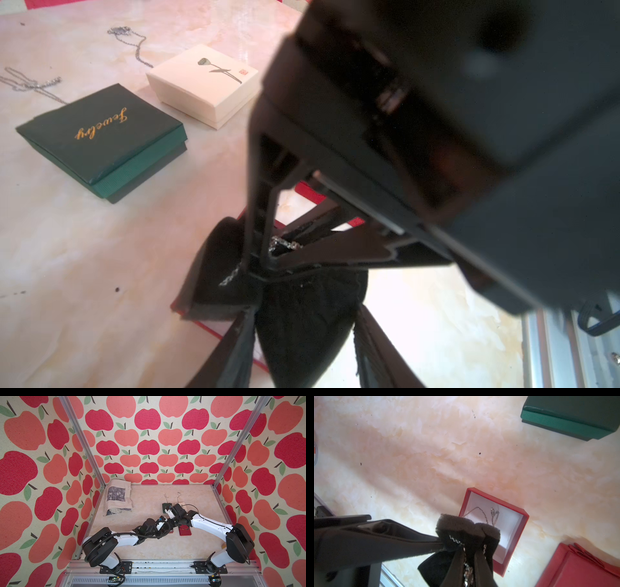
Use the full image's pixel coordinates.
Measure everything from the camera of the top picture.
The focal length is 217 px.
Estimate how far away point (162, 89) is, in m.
0.24
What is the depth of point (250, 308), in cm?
9.0
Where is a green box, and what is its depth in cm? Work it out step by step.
Pixel: (100, 133)
Opposite edges: (72, 178), (134, 93)
Size in pixels = √((134 − 72)² + (178 − 93)²) = 105 px
Real size ≈ 9.0 cm
Distance = focal length × real size / size in pixels = 217 × 9.0 / 105 = 18.6 cm
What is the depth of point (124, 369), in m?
0.13
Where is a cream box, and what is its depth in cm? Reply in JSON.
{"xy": [205, 83], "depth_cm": 24.1}
